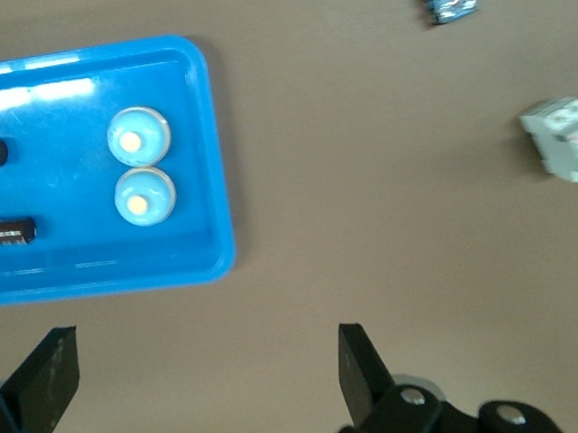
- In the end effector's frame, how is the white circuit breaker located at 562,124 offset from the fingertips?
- 32.2 cm right, then 7.4 cm up, then 26.0 cm forward
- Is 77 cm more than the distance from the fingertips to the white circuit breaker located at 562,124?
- Yep
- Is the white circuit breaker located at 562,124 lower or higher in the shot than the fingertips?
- Higher
